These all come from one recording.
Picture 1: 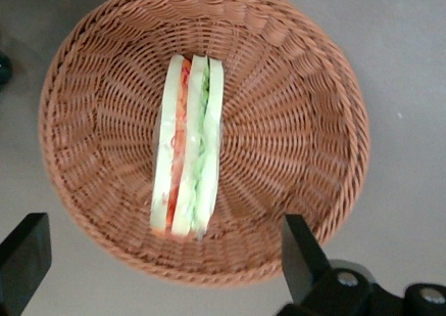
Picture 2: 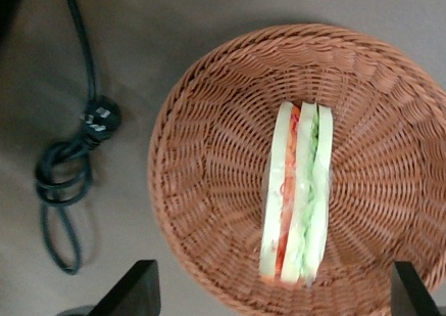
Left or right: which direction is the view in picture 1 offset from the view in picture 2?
right
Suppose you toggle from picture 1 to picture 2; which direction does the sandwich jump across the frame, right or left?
right
